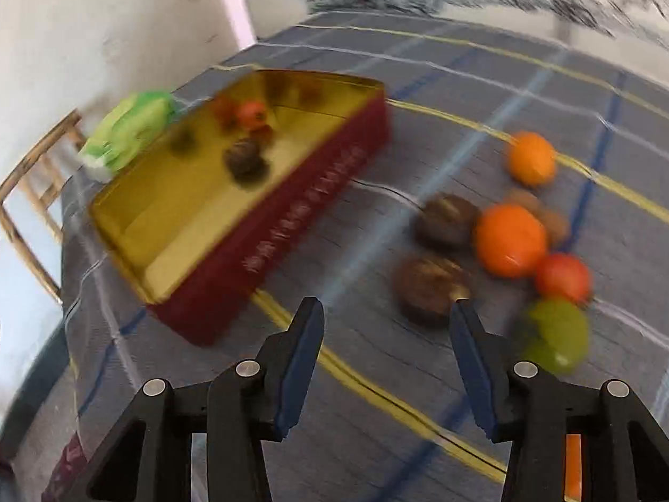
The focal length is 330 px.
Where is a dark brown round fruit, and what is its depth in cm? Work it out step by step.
Location: (426, 283)
Edge pixels: (392, 282), (468, 298)
Apparent size = √((468 - 392)² + (298 - 282)²) = 78 px
True size ≈ 4.0 cm
Depth = focal length · true size / apparent size = 330 · 4.0 / 78 = 16.9 cm
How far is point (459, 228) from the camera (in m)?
0.182
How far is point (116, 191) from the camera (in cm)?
21.9
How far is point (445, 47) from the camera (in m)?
0.432
